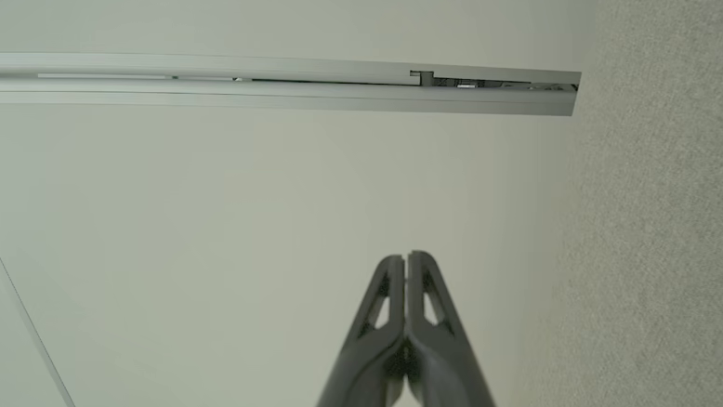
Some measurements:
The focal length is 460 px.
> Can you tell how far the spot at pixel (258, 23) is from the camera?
66.3 centimetres
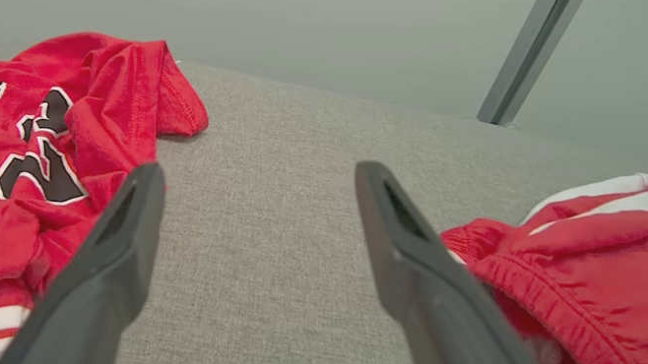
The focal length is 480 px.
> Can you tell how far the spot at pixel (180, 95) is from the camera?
31.9 centimetres
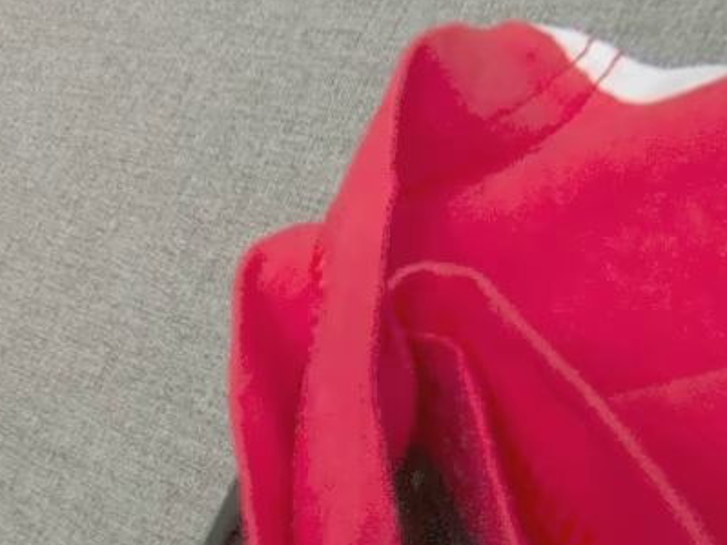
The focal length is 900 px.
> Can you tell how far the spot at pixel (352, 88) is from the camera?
20.1 centimetres
